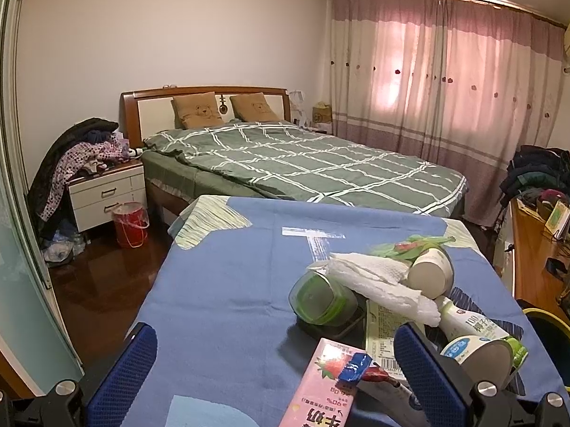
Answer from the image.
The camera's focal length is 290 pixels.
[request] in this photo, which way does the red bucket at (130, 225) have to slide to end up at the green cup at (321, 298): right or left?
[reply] right
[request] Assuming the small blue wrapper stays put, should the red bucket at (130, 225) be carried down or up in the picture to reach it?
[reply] down
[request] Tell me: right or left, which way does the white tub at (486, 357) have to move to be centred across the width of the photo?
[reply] left
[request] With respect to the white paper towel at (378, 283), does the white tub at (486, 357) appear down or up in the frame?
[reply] down
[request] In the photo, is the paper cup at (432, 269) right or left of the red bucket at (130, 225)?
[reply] right
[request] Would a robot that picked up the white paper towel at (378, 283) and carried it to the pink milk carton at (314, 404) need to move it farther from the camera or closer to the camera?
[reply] closer
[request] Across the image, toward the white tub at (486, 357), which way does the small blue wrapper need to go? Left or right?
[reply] right
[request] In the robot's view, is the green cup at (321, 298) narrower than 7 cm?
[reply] yes
